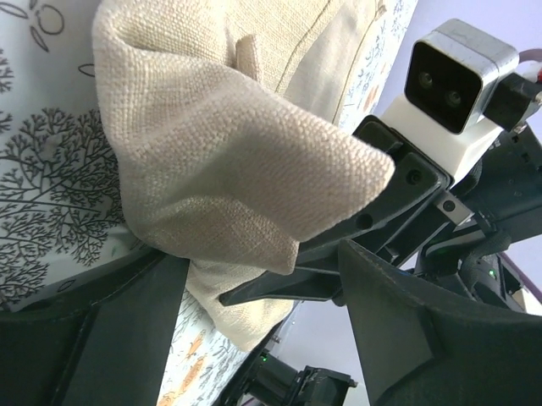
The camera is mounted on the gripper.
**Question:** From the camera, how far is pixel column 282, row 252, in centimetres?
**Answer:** 9.6 centimetres

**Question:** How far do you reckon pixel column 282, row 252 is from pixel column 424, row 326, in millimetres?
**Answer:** 40 millimetres

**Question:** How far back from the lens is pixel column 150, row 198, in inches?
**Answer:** 3.3 inches

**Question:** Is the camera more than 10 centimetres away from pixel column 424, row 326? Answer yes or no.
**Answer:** No

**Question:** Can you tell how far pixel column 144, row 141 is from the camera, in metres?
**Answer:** 0.074 metres

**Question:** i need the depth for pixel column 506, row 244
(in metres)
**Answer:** 0.229 metres

